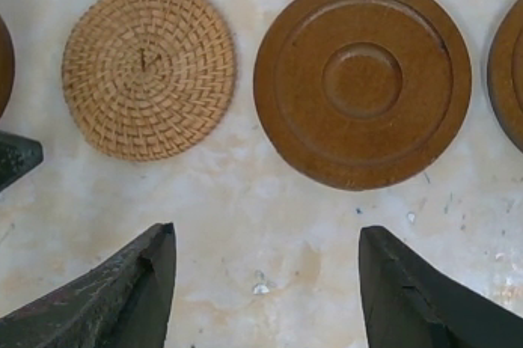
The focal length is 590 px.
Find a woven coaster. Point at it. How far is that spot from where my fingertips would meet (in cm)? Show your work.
Where the fingertips would meet: at (266, 238), depth ≈ 14.9 cm
Woven coaster: at (149, 54), depth ≈ 31.8 cm
Forward = object depth - fingertip depth = 31.8 - 14.9 = 16.9 cm
Right of the fingertips ≈ -6.7 cm
Down from the fingertips ≈ -7.6 cm
Distance = √(forward² + right² + down²) = √(16.9² + (-6.7)² + (-7.6)²) = 19.7 cm
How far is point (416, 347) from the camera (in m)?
0.09
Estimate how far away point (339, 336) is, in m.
0.29
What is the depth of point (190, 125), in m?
0.31
